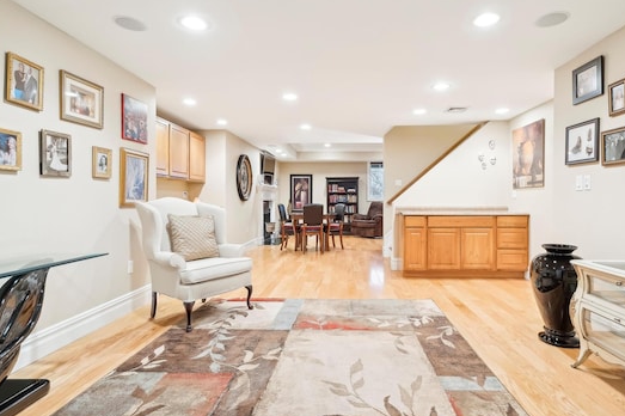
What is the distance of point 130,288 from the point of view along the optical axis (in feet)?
10.8

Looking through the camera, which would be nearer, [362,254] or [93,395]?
[93,395]

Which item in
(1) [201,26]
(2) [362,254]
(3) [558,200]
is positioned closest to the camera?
(1) [201,26]

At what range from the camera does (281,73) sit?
3.15 m

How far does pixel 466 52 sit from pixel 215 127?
4276 mm

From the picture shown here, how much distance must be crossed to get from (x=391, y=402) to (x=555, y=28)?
102 inches

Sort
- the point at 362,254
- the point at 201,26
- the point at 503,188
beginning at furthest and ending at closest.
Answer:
1. the point at 362,254
2. the point at 503,188
3. the point at 201,26

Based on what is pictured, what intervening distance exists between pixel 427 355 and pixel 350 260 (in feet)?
12.0

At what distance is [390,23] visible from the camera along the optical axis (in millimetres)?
2172

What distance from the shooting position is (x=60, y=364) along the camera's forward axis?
231cm

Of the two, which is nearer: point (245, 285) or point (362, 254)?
point (245, 285)

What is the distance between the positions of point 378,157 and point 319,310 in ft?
23.8

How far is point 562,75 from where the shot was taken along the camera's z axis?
2781mm

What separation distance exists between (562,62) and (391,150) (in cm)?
315

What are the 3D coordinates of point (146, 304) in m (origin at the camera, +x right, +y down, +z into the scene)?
(-1.61, 0.93, 3.49)

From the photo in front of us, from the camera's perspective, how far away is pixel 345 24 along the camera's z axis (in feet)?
7.24

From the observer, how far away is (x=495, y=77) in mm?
3112

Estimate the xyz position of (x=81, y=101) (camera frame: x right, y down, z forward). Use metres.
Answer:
(-1.77, -0.83, 2.70)

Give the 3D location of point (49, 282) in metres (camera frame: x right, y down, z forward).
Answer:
(-1.76, 0.50, 2.45)

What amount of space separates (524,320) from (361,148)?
21.9ft

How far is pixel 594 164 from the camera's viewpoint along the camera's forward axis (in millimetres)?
2397

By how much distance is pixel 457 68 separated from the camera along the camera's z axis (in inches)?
115

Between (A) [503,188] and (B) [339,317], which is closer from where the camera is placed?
(B) [339,317]
